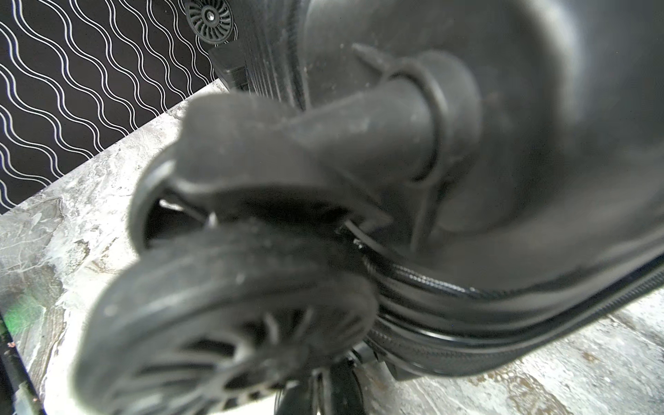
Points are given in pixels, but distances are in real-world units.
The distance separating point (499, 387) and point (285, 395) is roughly 174 millimetres.
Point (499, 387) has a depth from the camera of 162 millimetres.
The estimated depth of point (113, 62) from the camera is 504 millimetres.
